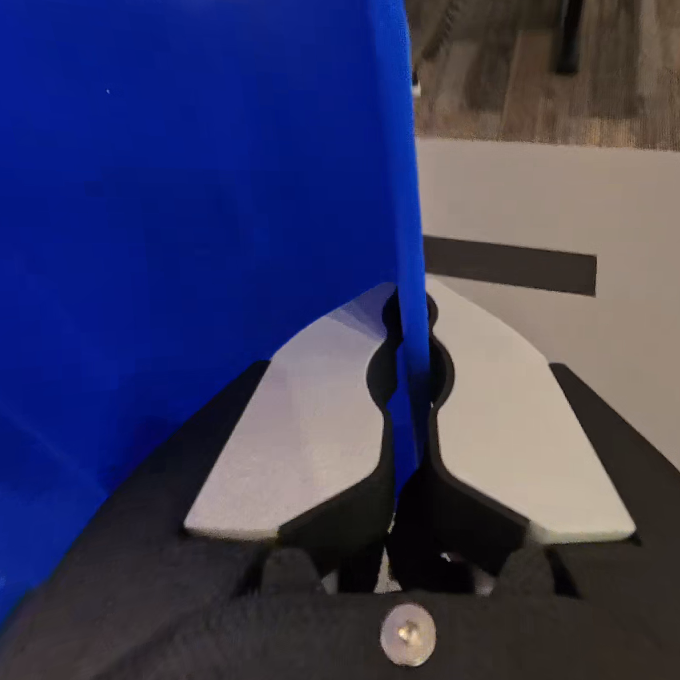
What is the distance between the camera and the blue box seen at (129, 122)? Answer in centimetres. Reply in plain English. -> Roughly 17.9 cm from the viewpoint.
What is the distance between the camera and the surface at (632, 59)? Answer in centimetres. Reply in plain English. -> Roughly 144.0 cm from the viewpoint.
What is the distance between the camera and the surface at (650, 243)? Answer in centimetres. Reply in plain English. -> Roughly 39.3 cm from the viewpoint.
